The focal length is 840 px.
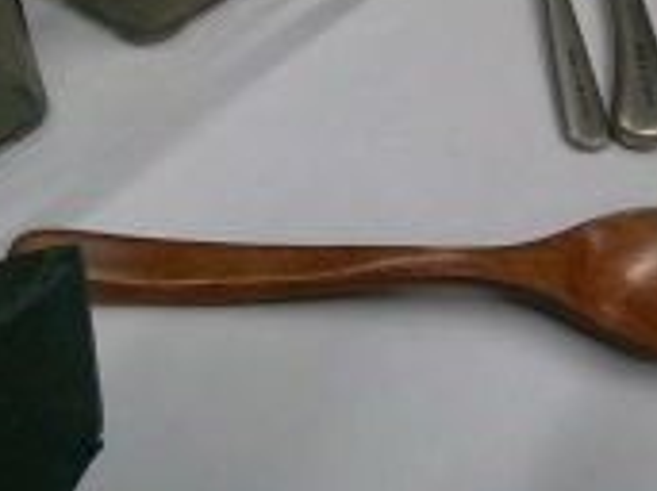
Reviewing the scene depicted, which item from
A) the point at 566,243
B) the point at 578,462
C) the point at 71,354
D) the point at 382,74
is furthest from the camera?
the point at 382,74

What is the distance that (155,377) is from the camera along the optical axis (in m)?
0.178

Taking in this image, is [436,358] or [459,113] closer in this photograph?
[436,358]

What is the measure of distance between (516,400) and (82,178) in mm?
118

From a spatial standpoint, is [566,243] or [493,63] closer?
[566,243]

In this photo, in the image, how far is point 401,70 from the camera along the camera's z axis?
0.240 metres

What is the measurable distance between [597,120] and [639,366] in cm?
7.6

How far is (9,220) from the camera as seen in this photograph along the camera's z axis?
204 mm

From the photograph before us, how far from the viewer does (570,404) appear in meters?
0.174

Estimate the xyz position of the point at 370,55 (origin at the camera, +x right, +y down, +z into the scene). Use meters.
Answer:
(0.013, -0.056, 0.245)

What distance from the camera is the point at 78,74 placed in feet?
0.776

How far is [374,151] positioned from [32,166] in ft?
0.279

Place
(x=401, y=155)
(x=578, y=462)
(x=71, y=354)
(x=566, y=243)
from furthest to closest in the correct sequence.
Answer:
(x=401, y=155), (x=566, y=243), (x=578, y=462), (x=71, y=354)

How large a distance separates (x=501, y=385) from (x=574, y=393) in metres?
0.016

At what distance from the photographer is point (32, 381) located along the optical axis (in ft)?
0.261

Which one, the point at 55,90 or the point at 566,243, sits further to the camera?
the point at 55,90

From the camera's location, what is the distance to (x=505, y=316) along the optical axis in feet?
0.615

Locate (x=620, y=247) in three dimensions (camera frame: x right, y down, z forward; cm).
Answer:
(6.8, 0.0, 18.8)

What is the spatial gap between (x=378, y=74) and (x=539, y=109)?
4.7 centimetres

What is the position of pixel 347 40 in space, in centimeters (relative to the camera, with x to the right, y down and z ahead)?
(0.6, -6.2, 24.9)

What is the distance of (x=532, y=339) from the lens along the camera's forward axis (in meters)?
0.184

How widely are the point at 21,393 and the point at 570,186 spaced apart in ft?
0.542

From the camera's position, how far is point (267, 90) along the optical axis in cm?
23.4
